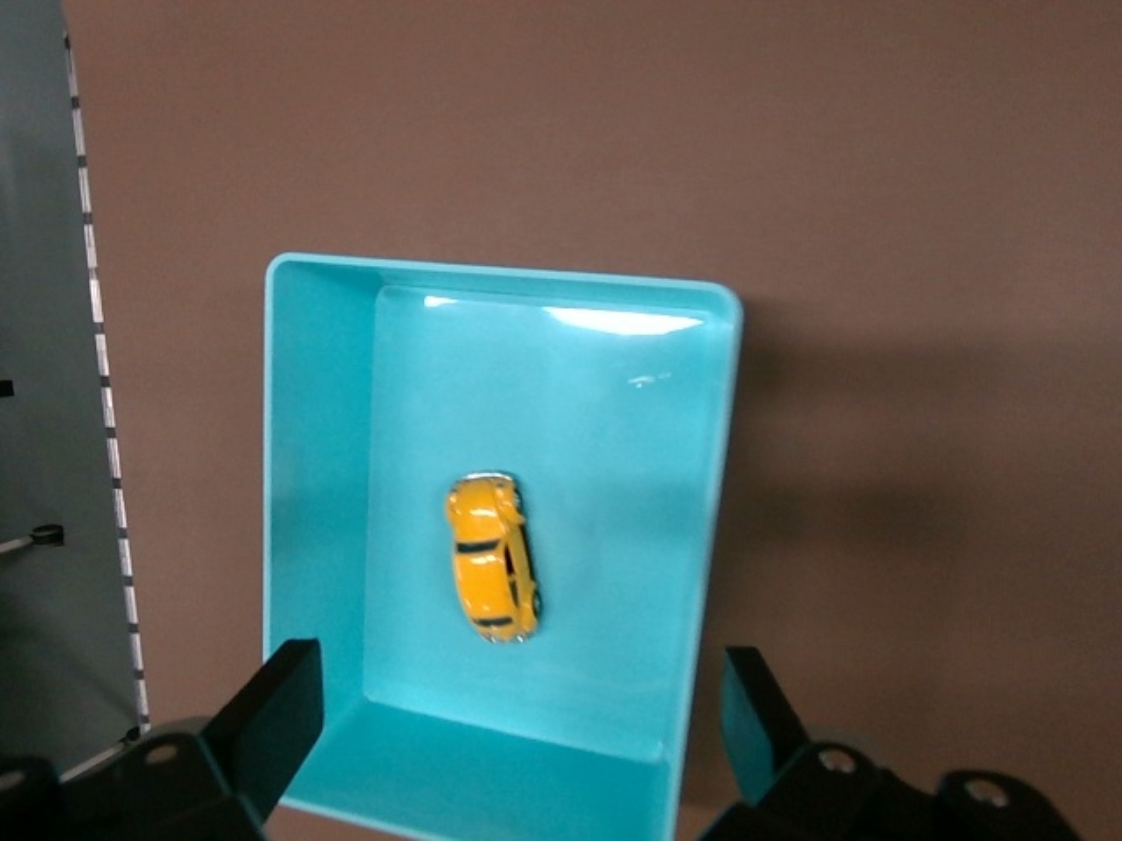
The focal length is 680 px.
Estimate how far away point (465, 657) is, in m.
0.47
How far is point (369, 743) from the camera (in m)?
0.45
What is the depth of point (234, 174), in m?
0.46
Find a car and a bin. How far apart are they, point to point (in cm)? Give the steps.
Car: pixel (489, 556), depth ≈ 42.1 cm
Bin: pixel (316, 524), depth ≈ 42.0 cm
Difference in the image plane ≈ 10.9 cm
Depth difference = 42.1 − 42.0 = 0.1 cm
Total distance = √(difference in the image plane² + depth difference²) = √(10.9² + 0.1²) = 10.9 cm
